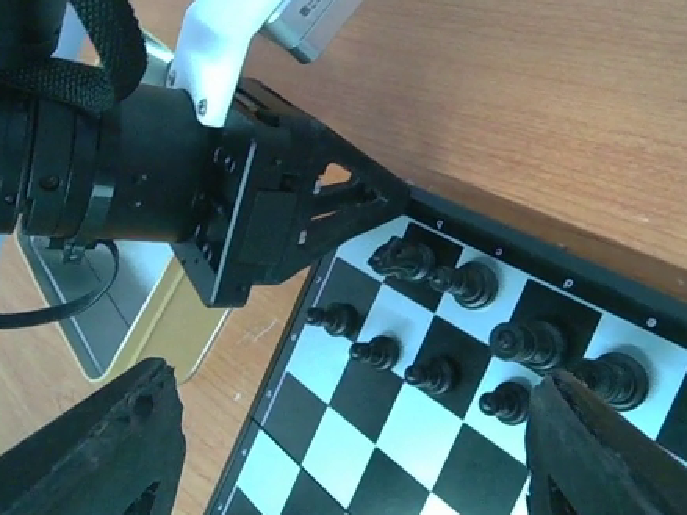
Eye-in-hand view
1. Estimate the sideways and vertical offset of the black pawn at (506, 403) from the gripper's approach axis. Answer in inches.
Right by 2.1 inches / down by 4.0 inches.
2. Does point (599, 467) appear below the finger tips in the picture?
Yes.
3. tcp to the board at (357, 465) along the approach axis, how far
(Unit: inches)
4.3 inches.
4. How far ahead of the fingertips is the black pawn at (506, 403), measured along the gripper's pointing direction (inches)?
3.6 inches.
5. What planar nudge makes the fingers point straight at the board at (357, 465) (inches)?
Left by 0.0 inches / down by 6.4 inches.
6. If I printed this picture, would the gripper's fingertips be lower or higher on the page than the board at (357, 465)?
Higher.
